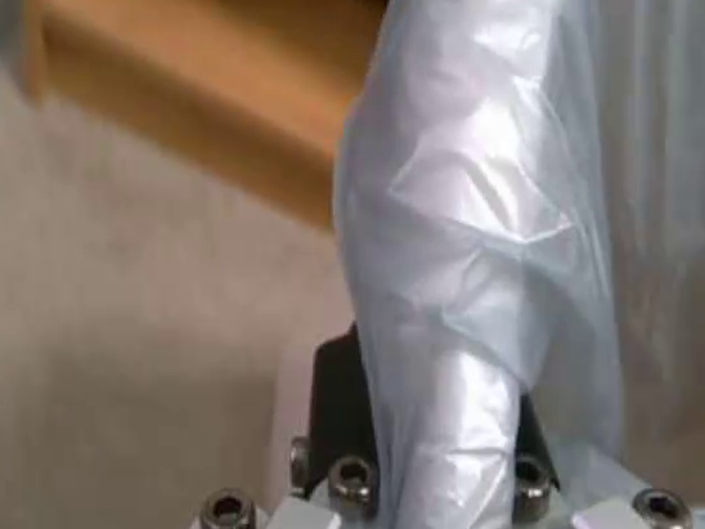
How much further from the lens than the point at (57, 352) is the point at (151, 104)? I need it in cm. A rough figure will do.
Close to 9 centimeters.
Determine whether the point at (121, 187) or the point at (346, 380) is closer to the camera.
The point at (346, 380), by the look of it.
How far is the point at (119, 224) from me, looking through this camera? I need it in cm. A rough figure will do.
Somewhere near 45 centimeters.
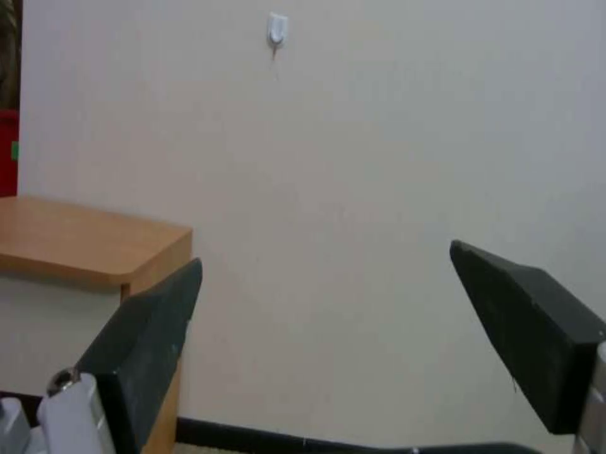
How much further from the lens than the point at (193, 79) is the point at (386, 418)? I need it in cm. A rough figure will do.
Close to 17 centimeters.
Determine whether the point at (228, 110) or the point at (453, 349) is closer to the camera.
The point at (228, 110), by the look of it.
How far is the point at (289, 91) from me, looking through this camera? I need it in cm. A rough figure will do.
Somewhere near 77 centimeters.
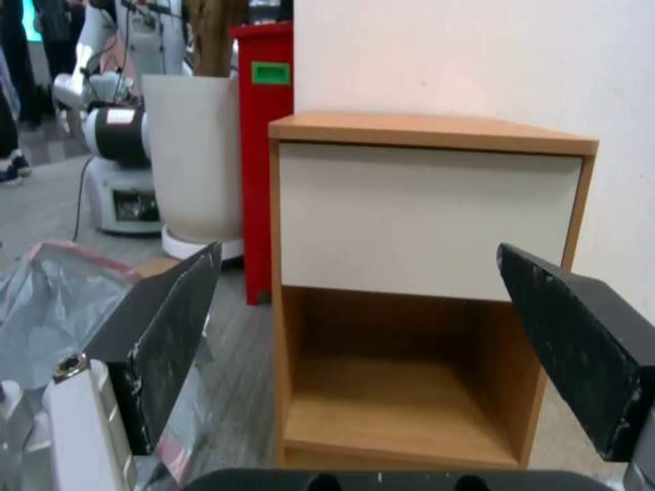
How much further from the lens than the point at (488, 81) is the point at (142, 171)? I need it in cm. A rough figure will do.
Close to 60 centimeters.
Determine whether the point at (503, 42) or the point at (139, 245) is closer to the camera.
The point at (503, 42), by the look of it.
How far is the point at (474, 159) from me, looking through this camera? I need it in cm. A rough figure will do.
Somewhere near 40 centimeters.
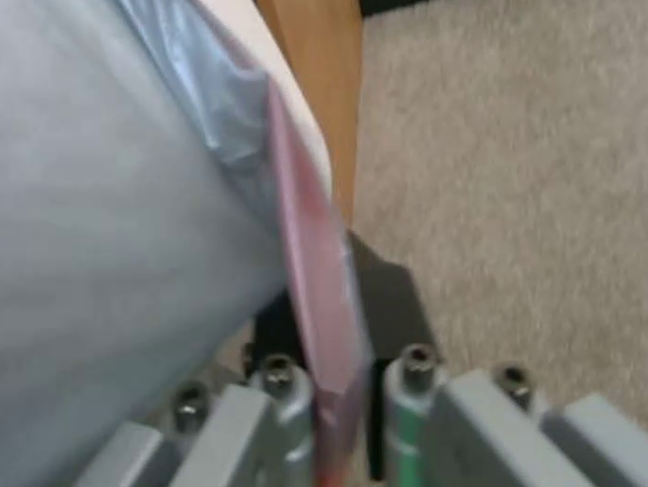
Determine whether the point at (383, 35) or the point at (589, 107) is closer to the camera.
The point at (589, 107), by the look of it.
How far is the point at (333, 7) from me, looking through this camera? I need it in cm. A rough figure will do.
Somewhere near 50 centimeters.
